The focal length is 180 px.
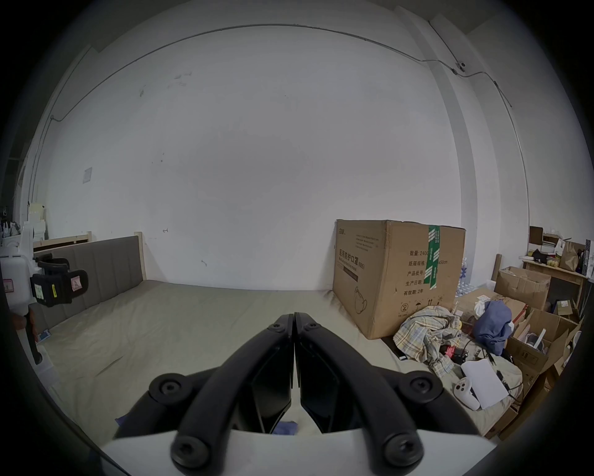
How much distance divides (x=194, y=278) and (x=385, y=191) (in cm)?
158.0

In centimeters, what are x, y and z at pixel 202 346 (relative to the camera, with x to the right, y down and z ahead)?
(-35.9, 40.8, 52.2)

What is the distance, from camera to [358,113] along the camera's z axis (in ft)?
3.669

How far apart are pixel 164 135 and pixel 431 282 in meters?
2.018

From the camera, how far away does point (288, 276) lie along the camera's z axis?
1.204 m

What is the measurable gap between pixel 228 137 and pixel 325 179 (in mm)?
764

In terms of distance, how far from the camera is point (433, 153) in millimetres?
1190

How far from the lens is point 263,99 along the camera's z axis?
1060 mm

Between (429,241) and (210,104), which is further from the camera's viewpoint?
(210,104)

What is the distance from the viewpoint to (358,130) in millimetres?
1135

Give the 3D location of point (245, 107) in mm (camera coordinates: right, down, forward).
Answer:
(-388, -992, 1054)

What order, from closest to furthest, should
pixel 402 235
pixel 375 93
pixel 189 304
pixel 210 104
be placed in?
pixel 402 235, pixel 189 304, pixel 210 104, pixel 375 93

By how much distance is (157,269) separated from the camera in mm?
1103

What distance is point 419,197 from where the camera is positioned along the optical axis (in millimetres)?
1224

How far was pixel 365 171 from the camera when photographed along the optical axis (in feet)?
3.847

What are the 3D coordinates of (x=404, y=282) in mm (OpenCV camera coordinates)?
(434, 178, 611)

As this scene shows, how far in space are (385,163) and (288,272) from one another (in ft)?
3.632

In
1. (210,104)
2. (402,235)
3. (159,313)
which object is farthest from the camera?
(210,104)

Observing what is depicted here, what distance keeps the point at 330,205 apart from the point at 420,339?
95.4cm

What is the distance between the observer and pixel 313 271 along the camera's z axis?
1.219m

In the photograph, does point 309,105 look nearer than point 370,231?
No

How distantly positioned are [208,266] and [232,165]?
0.723 meters

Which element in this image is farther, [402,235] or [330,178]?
[330,178]
